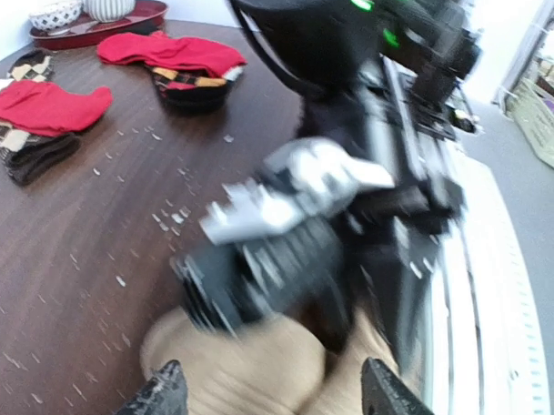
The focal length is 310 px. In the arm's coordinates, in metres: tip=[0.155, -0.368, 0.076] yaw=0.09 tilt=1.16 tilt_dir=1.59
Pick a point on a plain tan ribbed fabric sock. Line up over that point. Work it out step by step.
Plain tan ribbed fabric sock: at (251, 382)
Where the gripper would land: (256, 399)
Offset right in the picture ≈ -0.003 m
Offset up in the picture ≈ 0.008 m
Picture right, in the arm's axes = (cos(yaw), sin(yaw)) = (cos(0.09), sin(0.09)) = (0.996, 0.090)
Picture up, in the arm's axes = (-sin(yaw), cos(yaw)) = (-0.090, 0.996)
Move = offset right · picture right + offset up · picture up = -0.003 · (0.996, 0.090) + 0.008 · (-0.090, 0.996) = (-0.004, 0.008) m
Target = tip + move = (0.155, -0.368) + (-0.004, 0.008) = (0.151, -0.360) m
Length of the move = √((-0.004)² + 0.008²) = 0.009 m
Lined up before the move (within 0.02 m)? 0.009 < 0.02, so yes
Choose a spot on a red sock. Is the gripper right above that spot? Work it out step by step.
Red sock: at (39, 109)
Where the gripper would land: (256, 399)
Offset right in the picture ≈ -0.247 m
Offset up in the picture ≈ 0.229 m
Picture right, in the arm's axes = (cos(yaw), sin(yaw)) = (cos(0.09), sin(0.09)) = (0.996, 0.090)
Picture up, in the arm's axes = (-sin(yaw), cos(yaw)) = (-0.090, 0.996)
Move = offset right · picture right + offset up · picture up = -0.247 · (0.996, 0.090) + 0.229 · (-0.090, 0.996) = (-0.267, 0.206) m
Target = tip + move = (0.155, -0.368) + (-0.267, 0.206) = (-0.112, -0.162) m
Length of the move = √((-0.267)² + 0.206²) = 0.337 m
Lined up (within 0.02 m)? 0.337 ≥ 0.02, so no
